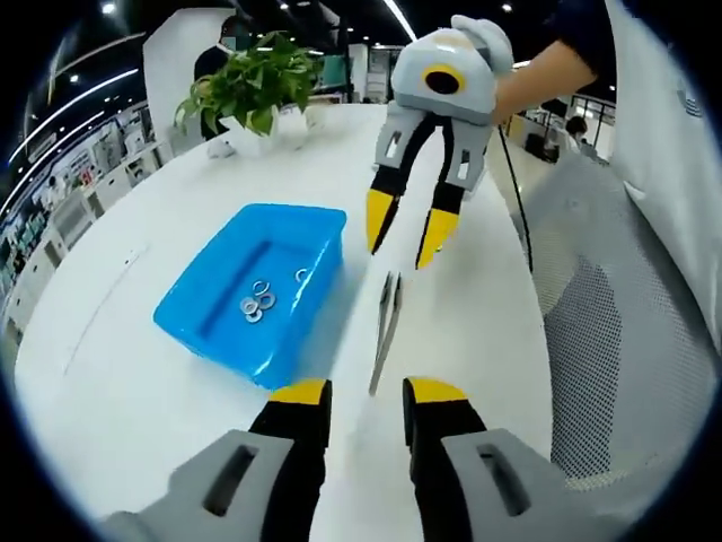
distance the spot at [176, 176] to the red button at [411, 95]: No red button in view
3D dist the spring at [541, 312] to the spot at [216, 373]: Not visible
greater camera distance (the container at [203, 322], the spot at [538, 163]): The spot at [538, 163]
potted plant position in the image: [255, 85]
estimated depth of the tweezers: 196 mm
